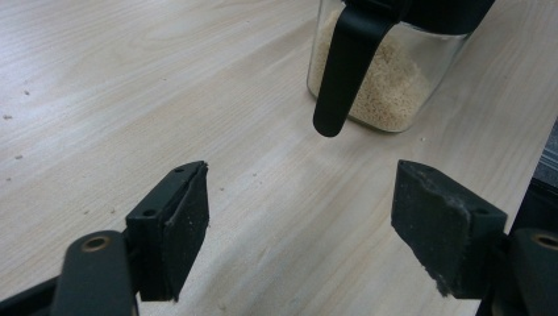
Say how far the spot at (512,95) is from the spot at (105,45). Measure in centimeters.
29.7 centimeters.
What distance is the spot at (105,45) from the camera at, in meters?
0.207 meters.
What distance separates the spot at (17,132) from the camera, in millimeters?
156 millimeters.
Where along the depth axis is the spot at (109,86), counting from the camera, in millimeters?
182 millimeters.
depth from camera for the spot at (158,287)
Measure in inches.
2.6 inches.
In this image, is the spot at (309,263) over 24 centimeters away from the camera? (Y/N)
N.
